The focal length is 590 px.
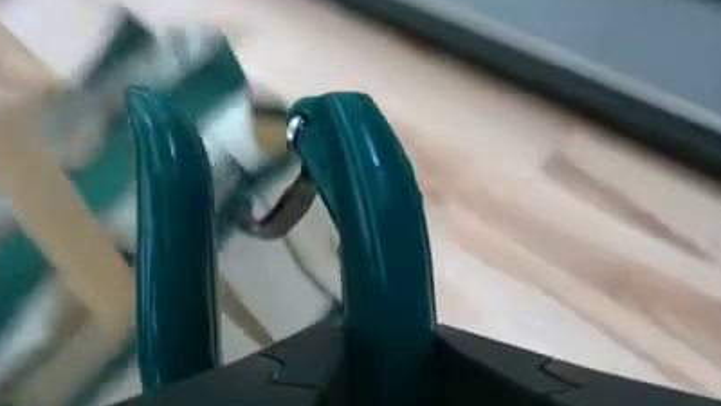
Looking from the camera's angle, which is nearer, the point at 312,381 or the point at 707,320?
the point at 312,381

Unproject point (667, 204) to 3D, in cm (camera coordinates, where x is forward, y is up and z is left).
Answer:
(32.7, -0.2, -16.7)

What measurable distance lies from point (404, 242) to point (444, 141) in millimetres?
291

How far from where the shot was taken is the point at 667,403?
2.29 inches

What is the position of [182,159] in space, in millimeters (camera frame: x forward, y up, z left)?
(99, 7, 30)

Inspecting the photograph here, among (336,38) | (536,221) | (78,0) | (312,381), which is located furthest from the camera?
(78,0)

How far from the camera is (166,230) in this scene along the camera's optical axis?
0.096m

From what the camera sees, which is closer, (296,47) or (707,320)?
(707,320)

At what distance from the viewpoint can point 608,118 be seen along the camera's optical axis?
1.181ft

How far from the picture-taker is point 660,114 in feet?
1.147

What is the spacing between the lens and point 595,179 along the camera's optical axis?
343 mm

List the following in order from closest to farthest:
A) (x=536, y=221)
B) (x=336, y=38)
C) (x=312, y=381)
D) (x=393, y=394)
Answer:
(x=312, y=381)
(x=393, y=394)
(x=536, y=221)
(x=336, y=38)

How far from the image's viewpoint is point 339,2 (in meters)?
0.466

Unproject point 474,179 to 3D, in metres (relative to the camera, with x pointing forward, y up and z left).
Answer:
(0.353, 0.013, -0.067)

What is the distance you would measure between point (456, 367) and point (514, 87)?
1.111 feet

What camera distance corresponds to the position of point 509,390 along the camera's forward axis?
2.62 inches

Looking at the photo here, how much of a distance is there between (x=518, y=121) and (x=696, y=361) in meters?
0.171

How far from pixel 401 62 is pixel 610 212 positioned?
0.585 feet

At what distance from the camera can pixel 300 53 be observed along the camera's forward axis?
445 millimetres

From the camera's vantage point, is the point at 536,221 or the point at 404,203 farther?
the point at 536,221

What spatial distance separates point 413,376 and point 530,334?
220mm

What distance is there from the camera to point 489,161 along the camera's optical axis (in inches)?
14.19
